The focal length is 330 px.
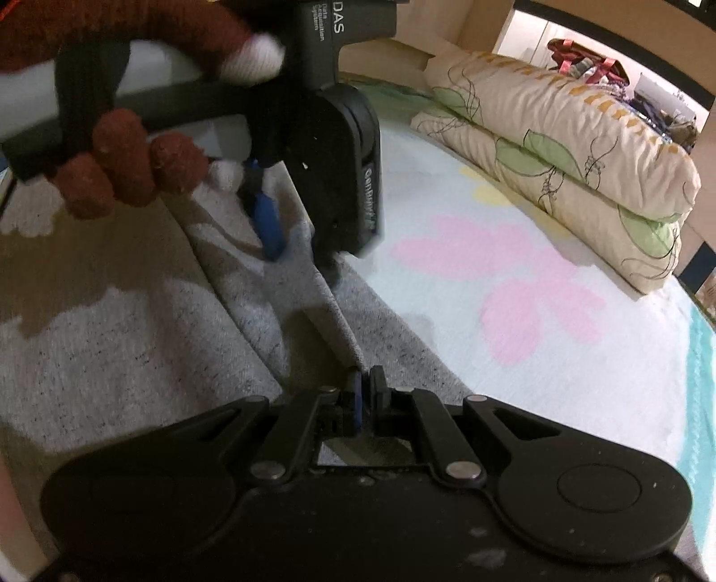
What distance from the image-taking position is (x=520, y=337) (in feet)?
0.848

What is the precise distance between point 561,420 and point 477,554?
213 millimetres

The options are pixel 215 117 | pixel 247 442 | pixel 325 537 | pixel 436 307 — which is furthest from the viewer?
pixel 436 307

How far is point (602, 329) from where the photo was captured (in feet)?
1.038

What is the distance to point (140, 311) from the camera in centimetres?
14.7

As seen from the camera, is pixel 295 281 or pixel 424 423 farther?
pixel 295 281

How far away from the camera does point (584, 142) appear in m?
0.394

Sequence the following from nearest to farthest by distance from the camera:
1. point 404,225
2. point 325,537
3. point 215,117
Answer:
1. point 325,537
2. point 215,117
3. point 404,225

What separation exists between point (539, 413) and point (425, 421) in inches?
6.72

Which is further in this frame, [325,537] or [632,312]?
[632,312]

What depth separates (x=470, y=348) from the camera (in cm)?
23.1

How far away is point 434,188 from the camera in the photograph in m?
0.448

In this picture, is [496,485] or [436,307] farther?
[436,307]

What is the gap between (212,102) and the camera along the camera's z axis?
0.380 ft

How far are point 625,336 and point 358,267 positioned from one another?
13.48 inches

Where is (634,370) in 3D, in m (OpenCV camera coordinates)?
(0.299, 0.074, 0.281)

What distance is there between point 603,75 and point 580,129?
131.3 centimetres

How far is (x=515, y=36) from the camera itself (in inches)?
43.13

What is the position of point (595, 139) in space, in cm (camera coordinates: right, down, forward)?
(34.9, -25.0, 38.0)

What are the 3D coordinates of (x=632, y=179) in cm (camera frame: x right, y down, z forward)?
(38.6, -18.1, 35.0)

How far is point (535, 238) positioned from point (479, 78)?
0.337m

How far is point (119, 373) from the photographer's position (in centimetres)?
12.7

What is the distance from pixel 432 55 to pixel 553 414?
1114 mm
